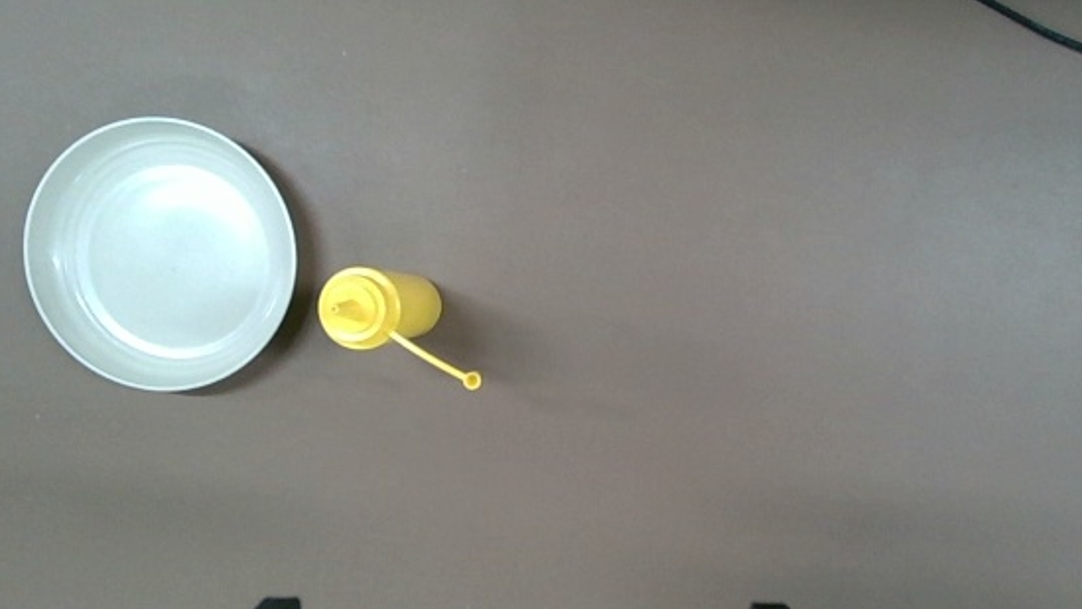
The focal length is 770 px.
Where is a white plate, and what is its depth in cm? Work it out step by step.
Position in the image: (158, 229)
Edges: (24, 254), (294, 254)
Span in the image = 294 - 24 = 270 px
Actual span ~ 19.8 cm
Depth = focal length * actual span / span in the image = 770 * 19.8 / 270 = 56.5 cm
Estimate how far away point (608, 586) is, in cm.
59.5
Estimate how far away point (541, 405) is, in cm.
58.4
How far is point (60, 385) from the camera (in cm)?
58.5
